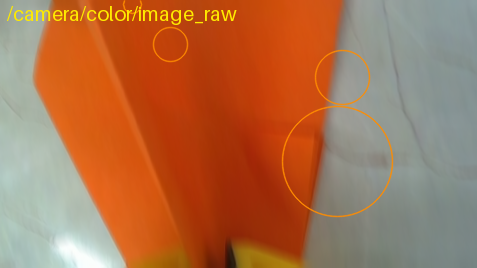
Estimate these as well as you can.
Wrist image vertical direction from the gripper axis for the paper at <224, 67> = up
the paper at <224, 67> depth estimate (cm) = 10
